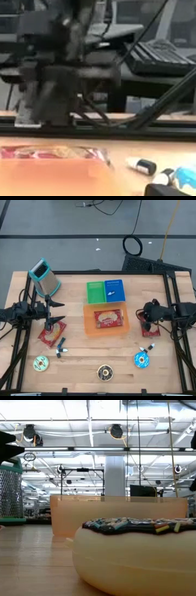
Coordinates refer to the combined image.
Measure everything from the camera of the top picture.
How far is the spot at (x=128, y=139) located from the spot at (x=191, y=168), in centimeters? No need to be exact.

19

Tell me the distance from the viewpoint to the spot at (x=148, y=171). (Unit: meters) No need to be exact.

0.62

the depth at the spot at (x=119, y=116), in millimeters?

873

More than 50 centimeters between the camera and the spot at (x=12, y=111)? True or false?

true

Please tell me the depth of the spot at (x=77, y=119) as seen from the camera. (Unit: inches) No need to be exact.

31

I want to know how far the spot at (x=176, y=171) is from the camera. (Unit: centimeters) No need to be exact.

61

